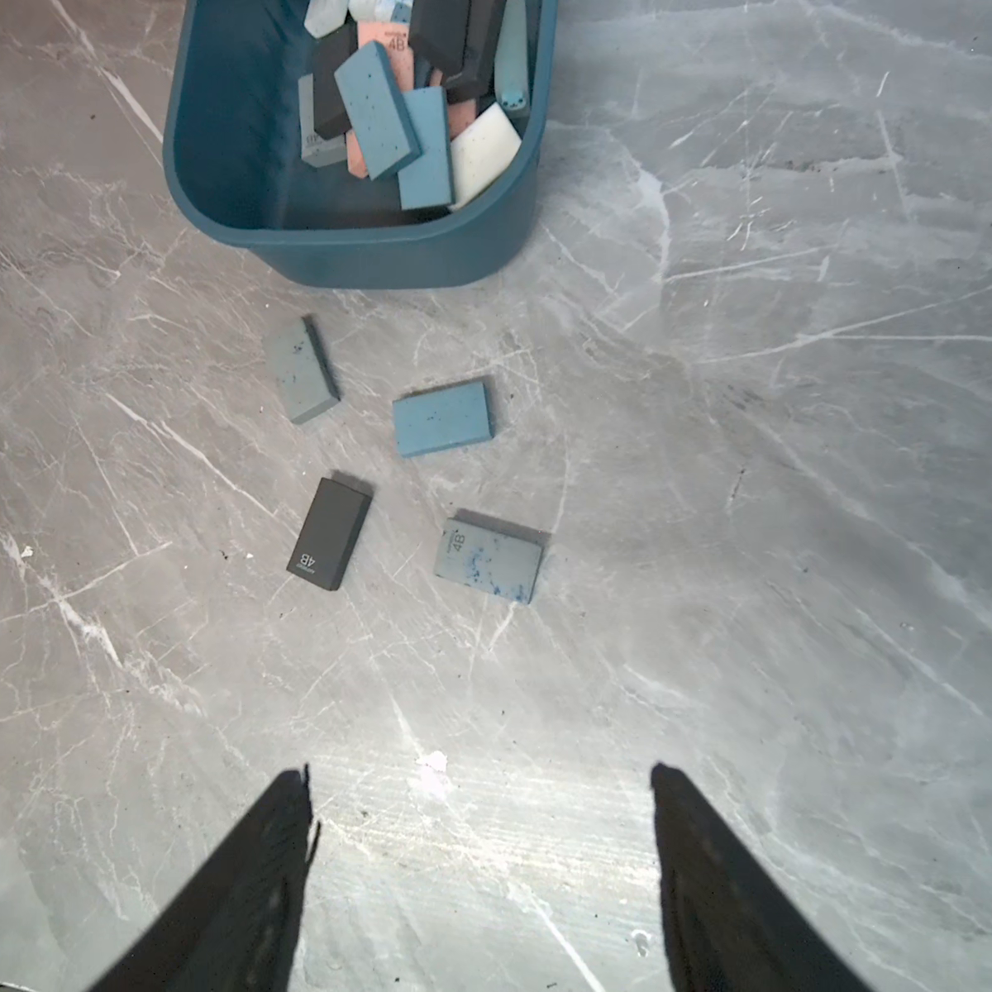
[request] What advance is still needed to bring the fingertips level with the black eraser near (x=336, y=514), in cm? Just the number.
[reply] 16.3
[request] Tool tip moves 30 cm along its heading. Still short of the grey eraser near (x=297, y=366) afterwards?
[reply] No.
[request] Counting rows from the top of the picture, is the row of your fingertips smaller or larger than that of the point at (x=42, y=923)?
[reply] Smaller.
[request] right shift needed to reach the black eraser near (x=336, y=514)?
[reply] No.
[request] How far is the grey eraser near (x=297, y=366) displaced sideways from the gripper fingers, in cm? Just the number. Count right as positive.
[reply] -9.3
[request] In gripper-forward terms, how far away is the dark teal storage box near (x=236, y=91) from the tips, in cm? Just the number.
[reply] 25.8
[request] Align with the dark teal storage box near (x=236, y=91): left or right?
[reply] left
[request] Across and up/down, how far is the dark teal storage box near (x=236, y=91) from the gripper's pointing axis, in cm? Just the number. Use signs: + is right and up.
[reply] (-12.1, 12.7)
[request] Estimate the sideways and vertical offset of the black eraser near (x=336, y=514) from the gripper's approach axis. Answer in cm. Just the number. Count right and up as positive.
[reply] (-6.9, -4.0)
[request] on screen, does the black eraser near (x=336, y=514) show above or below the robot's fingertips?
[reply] Above.
